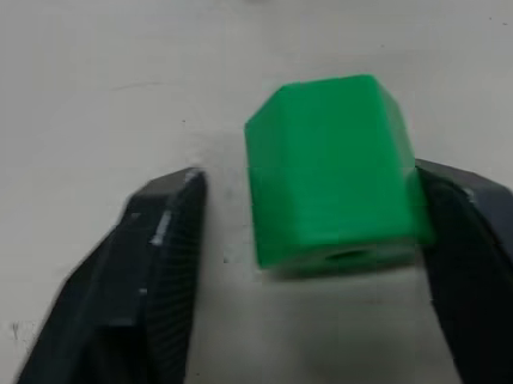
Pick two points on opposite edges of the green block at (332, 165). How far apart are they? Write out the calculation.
Actual span ≈ 3.7 cm
Edge pixels: (321, 80), (347, 270)
Span in the image = √((347 - 321)² + (270 - 80)²) = 192 px
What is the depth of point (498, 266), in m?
0.064
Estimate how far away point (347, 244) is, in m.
0.076
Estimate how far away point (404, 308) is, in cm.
9.3
